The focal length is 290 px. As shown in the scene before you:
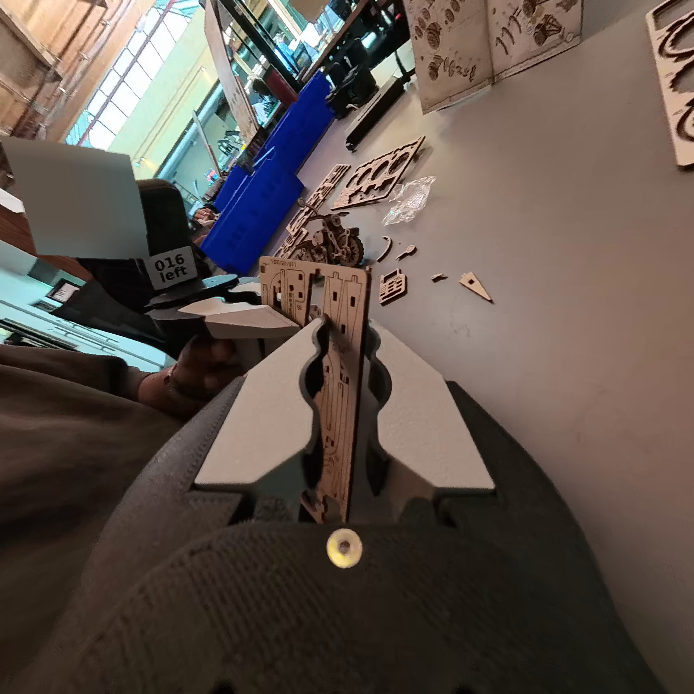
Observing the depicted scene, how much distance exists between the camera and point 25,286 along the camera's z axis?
4.40 meters

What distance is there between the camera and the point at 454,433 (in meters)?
0.08

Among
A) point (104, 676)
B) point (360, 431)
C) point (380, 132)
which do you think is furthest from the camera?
point (380, 132)

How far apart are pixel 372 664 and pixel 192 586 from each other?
29mm

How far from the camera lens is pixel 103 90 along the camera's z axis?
187.51 inches

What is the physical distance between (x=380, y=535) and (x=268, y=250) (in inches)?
27.83

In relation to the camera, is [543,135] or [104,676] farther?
[543,135]

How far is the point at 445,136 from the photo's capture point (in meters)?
0.34

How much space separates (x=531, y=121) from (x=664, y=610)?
1.037ft

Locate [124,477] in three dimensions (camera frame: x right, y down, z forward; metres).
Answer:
(-0.198, 0.116, 0.259)

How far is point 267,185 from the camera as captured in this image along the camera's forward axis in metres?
0.67

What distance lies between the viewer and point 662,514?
9.9cm

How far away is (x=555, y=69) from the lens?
25.2 cm

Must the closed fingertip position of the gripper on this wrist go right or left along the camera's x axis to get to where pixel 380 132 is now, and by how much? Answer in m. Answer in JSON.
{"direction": "right", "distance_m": 0.059}

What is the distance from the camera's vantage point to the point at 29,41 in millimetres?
3342

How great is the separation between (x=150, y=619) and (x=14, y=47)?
20.982 feet

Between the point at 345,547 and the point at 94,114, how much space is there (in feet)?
24.32

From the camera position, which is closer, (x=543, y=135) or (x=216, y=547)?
(x=216, y=547)

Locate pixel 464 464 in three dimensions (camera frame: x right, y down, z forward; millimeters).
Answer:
(28, 28, 68)

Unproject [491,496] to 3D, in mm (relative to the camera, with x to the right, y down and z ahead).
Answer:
(31, 32, 62)

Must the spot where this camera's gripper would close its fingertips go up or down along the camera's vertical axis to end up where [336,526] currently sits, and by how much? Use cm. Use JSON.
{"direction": "down", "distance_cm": 4.7}

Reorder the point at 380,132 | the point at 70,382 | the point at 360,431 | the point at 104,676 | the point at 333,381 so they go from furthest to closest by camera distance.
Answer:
1. the point at 380,132
2. the point at 70,382
3. the point at 360,431
4. the point at 333,381
5. the point at 104,676

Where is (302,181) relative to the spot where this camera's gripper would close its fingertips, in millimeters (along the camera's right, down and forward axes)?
(-118, -427, 623)

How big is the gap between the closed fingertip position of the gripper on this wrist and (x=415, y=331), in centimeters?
8.8

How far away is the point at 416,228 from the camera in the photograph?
288mm

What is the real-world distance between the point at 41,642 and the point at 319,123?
1127 millimetres

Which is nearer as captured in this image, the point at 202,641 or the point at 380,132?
the point at 202,641
